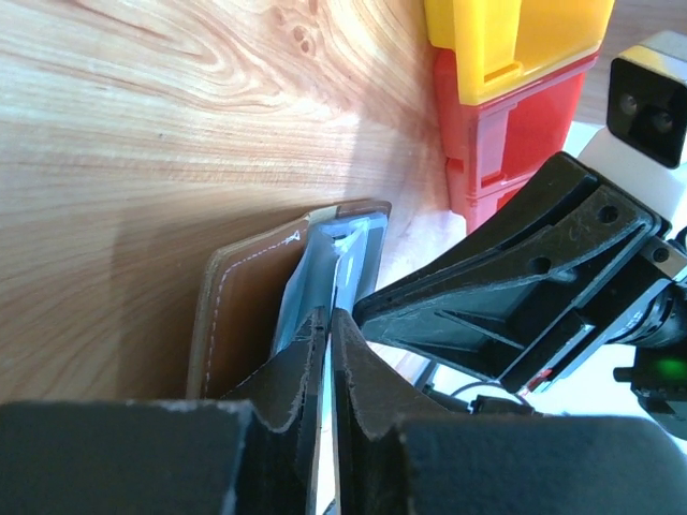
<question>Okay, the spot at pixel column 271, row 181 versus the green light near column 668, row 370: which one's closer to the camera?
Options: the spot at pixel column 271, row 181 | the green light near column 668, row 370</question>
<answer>the spot at pixel column 271, row 181</answer>
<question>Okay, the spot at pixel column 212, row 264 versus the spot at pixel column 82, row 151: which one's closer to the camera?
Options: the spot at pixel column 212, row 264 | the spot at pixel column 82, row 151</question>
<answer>the spot at pixel column 82, row 151</answer>
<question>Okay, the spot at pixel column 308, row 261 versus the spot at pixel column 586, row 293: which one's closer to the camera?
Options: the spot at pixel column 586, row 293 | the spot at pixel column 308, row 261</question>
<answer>the spot at pixel column 308, row 261</answer>
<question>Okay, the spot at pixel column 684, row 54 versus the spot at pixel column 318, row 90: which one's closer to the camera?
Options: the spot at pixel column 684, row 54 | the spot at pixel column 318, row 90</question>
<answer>the spot at pixel column 318, row 90</answer>
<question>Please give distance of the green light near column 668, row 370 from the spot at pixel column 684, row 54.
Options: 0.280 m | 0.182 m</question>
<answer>0.182 m</answer>
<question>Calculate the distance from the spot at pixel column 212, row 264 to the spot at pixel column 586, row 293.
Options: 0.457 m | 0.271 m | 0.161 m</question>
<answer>0.161 m</answer>
